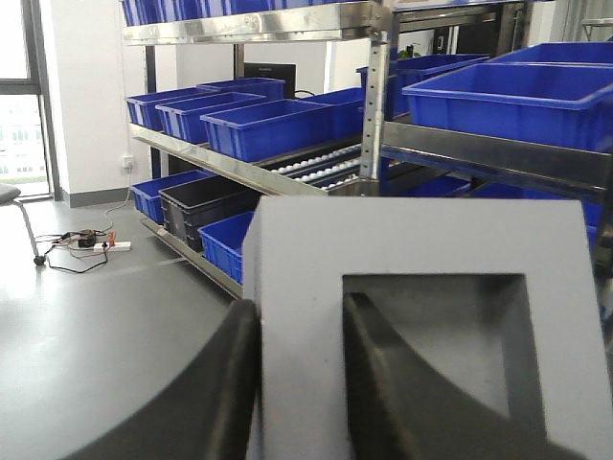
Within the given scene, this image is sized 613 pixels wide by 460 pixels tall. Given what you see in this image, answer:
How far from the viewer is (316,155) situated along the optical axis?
193.6 centimetres

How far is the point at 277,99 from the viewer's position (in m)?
2.916

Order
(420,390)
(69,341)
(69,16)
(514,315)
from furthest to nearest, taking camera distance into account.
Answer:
(69,16)
(69,341)
(514,315)
(420,390)

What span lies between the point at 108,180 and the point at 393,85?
2.908 meters

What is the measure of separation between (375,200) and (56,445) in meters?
1.692

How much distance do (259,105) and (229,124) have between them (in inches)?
12.89

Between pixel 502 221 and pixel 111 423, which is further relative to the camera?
pixel 111 423

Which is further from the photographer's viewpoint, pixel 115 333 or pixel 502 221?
pixel 115 333

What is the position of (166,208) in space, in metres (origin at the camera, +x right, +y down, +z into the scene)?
(-0.691, -0.008, 2.511)

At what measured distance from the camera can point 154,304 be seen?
90.06 inches

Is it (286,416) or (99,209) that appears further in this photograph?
(99,209)

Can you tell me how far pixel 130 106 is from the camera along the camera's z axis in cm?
271.9

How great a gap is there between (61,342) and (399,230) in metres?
2.162

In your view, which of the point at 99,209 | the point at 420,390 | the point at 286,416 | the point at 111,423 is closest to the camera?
the point at 420,390

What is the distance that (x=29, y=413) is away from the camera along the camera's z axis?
158.1cm

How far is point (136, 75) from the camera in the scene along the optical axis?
358.4cm

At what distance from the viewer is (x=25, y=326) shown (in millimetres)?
2078

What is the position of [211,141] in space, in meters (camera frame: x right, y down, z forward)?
(-0.366, -0.294, 2.030)

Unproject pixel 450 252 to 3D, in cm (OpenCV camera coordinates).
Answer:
(4.3, 1.2, 13.2)

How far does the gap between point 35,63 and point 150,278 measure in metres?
2.081

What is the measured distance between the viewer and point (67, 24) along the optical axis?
10.675ft

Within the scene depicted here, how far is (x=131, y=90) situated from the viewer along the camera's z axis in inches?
141.45

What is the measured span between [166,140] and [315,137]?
869 millimetres
